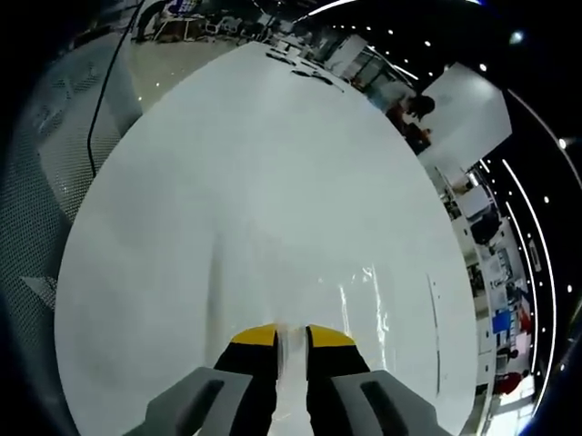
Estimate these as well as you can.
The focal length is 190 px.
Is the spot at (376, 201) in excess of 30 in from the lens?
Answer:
no
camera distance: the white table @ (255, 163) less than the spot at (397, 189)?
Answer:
yes
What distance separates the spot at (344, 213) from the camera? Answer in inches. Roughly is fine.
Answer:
I'd say 11 in.
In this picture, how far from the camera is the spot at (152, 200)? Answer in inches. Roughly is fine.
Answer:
About 6 in.
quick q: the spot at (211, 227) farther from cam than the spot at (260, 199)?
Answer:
no
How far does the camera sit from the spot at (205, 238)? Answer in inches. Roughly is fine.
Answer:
Around 6 in.
